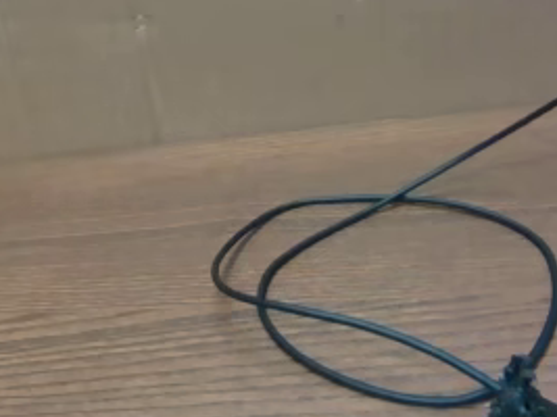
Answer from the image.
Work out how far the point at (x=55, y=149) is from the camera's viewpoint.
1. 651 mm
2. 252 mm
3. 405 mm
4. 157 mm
1
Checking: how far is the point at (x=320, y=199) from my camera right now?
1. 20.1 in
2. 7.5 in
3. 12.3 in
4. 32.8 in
1
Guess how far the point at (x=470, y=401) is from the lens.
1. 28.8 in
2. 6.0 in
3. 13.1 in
3
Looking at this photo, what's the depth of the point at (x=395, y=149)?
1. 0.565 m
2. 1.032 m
1
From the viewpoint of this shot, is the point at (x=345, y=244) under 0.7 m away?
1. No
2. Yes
2
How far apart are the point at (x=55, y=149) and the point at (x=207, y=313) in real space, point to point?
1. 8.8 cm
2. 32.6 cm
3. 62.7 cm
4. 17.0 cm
2
